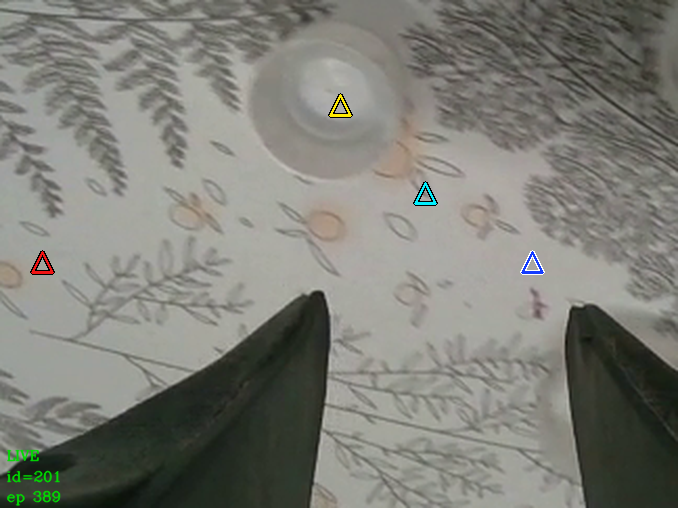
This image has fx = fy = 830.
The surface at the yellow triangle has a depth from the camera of 18 centimeters.
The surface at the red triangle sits 22 centimeters from the camera.
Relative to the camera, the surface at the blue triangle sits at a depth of 19 centimeters.
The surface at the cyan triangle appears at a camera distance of 19 centimeters.
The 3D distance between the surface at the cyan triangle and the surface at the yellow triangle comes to 3 centimeters.
